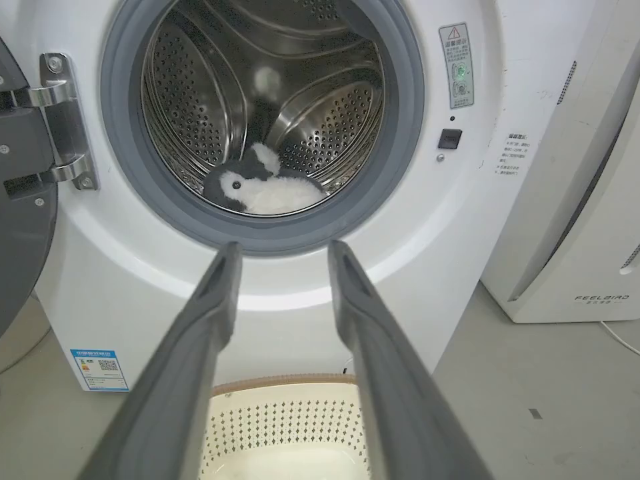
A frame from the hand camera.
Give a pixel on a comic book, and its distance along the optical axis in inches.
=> There isn't a comic book in this view.
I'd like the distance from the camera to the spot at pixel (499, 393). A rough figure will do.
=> about 26 in
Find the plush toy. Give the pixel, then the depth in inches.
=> (267, 192), 21 in
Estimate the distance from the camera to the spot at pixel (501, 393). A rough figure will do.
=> about 26 in
